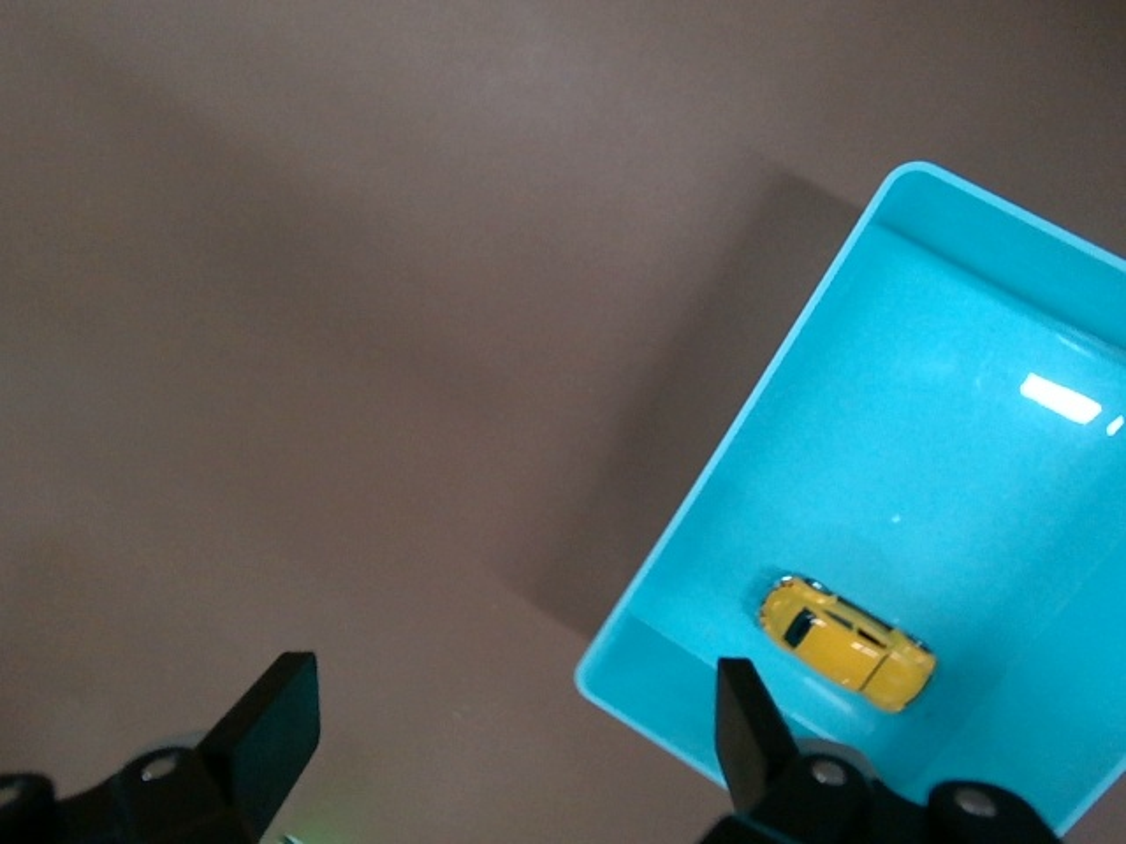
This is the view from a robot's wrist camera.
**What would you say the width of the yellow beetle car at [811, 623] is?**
About 4.6 cm

